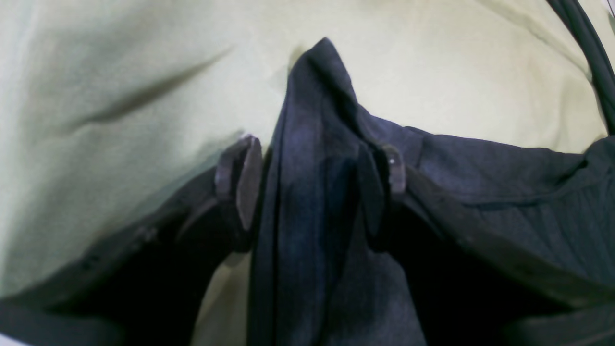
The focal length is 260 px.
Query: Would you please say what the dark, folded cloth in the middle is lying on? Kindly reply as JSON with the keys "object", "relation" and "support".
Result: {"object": "dark folded cloth", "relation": "on", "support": "pale surface"}
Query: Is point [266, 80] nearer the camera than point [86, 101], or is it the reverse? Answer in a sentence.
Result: Looking at point [266, 80] and point [86, 101], what sits nearer the lens is point [86, 101].
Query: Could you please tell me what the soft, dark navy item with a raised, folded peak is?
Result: A piece of fabric
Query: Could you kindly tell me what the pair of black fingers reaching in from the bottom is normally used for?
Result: Gripping and picking up objects
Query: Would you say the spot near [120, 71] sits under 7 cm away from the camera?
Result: no
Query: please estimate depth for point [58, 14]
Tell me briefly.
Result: Looking through the camera, point [58, 14] is about 10.2 cm away.
